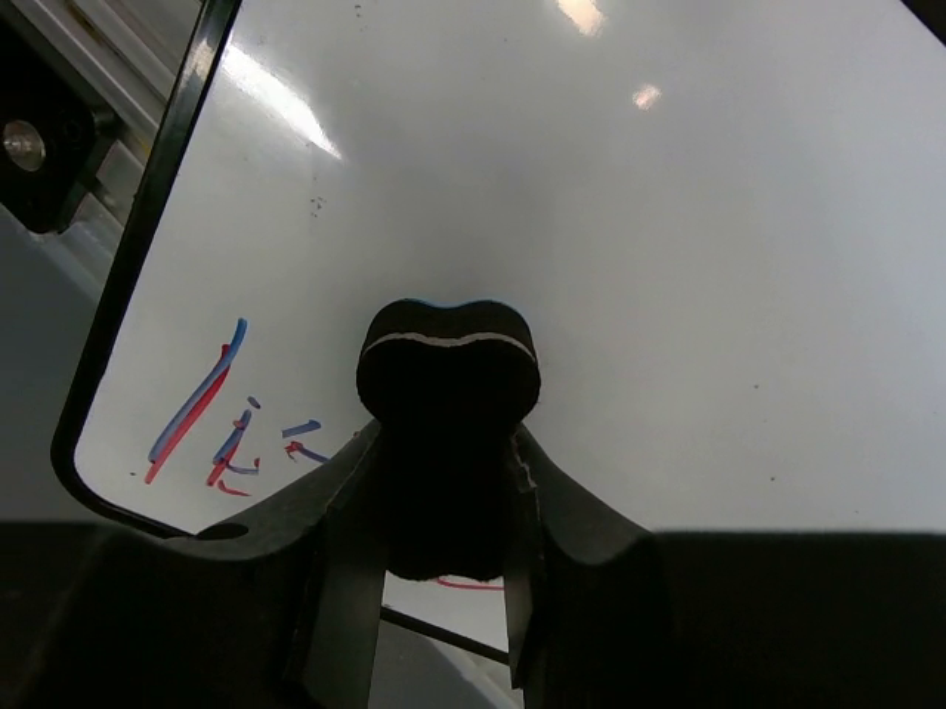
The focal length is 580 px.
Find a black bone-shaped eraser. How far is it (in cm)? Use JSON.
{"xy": [447, 387], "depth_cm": 12.7}
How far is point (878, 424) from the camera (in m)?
0.191
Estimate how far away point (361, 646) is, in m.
0.093
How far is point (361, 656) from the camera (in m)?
0.093
